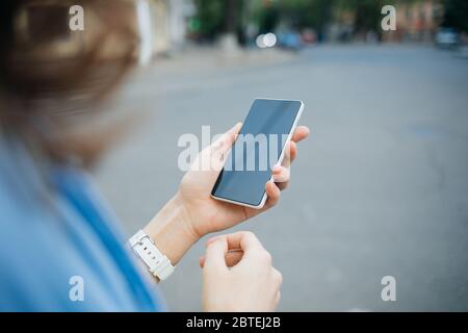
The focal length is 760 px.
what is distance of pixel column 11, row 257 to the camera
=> 53.6 cm.
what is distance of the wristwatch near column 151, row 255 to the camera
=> 83.5 cm.
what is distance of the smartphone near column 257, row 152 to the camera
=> 88.4 cm.
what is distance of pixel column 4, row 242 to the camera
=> 54.1 cm.
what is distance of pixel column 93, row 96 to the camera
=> 59.5 cm.
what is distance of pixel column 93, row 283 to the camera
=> 55.7 cm.
